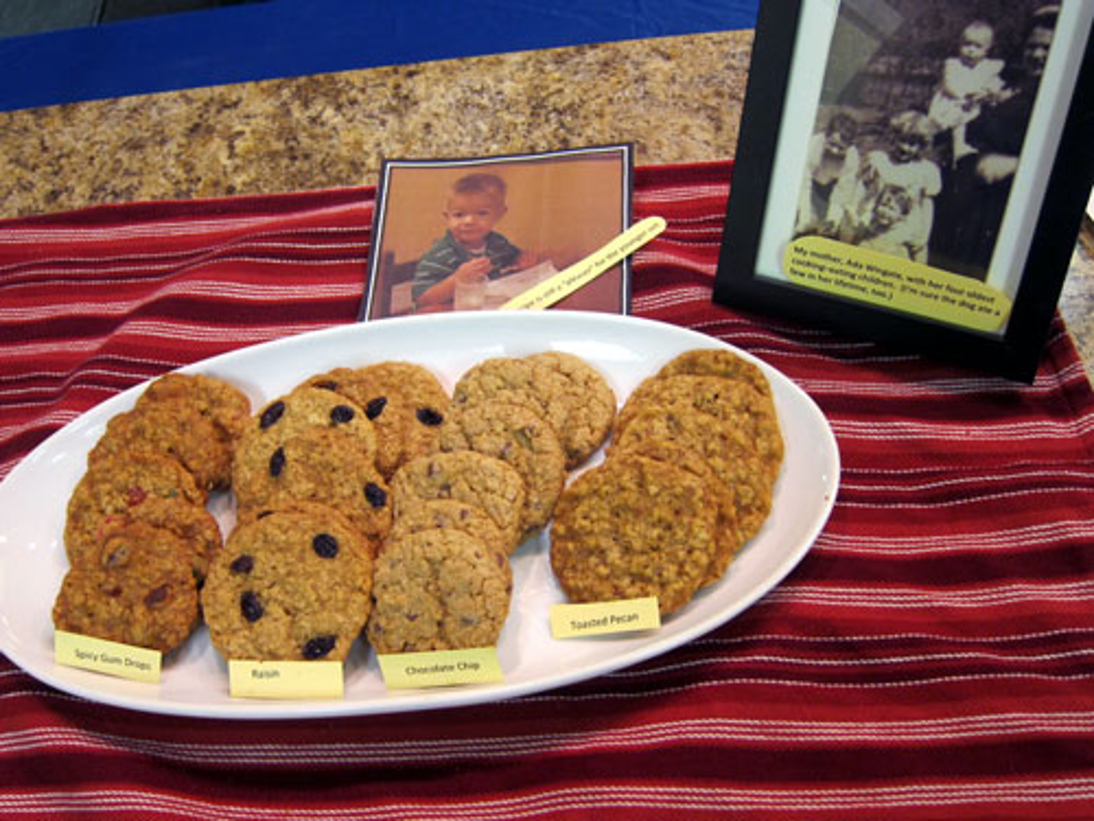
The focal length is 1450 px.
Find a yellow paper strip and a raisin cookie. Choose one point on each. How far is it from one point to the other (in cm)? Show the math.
Yellow paper strip: pixel (587, 268), depth: about 84.7 cm
Raisin cookie: pixel (289, 587), depth: about 64.3 cm
Gap across the image: about 21.2 cm
Depth gap = 84.7 - 64.3 = 20.4 cm
Distance = sqrt(gap across the image^2 + depth gap^2) = sqrt(21.2^2 + 20.4^2) = 29.4 cm
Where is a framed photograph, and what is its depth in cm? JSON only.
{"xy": [497, 230], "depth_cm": 88.3}
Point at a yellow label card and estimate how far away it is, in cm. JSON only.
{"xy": [895, 283], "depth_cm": 75.3}
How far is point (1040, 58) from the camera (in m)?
0.668
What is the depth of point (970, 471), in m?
0.745
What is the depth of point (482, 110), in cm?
99.3
